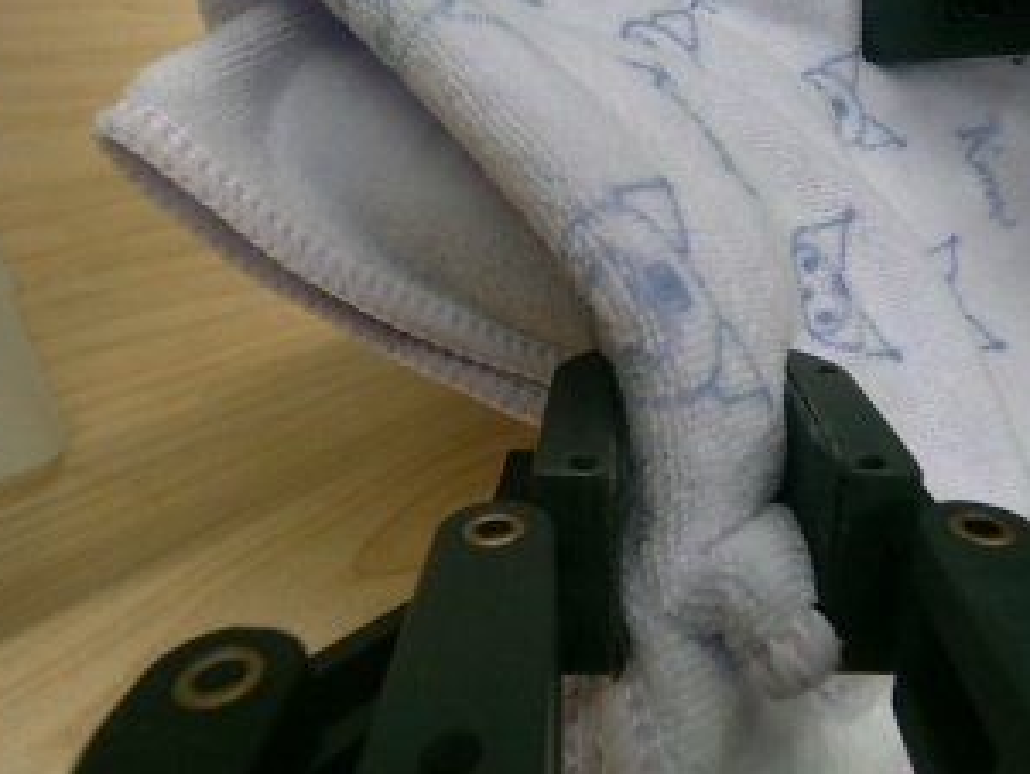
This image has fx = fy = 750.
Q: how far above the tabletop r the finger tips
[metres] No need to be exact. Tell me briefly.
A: I'd estimate 0.08m.
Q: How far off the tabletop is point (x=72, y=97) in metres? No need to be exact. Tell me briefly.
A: Its height is 0.00m.
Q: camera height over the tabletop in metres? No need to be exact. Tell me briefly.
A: The camera is at 0.17m.
